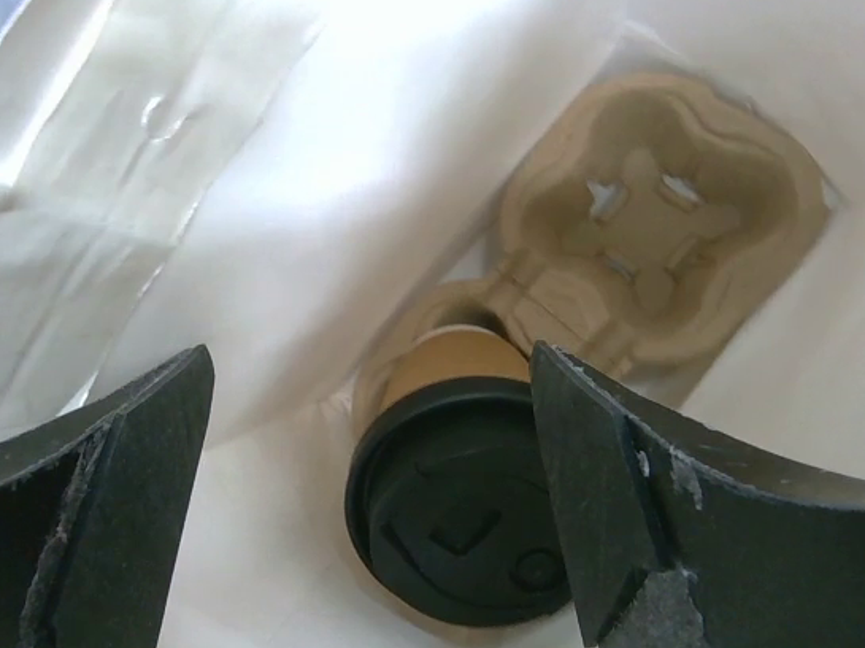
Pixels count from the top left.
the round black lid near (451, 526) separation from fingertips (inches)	2.4
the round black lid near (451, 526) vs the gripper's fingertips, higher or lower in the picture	lower
